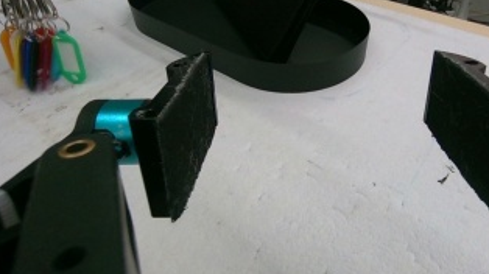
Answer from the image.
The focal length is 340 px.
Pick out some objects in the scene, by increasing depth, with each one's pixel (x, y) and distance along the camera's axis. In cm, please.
- colorful key tag: [16, 42]; 27.5 cm
- colorful key tag: [28, 52]; 27.5 cm
- colorful key tag: [45, 47]; 27.8 cm
- colorful key tag: [5, 36]; 27.9 cm
- colorful key tag: [55, 72]; 29.4 cm
- colorful key tag: [69, 56]; 29.5 cm

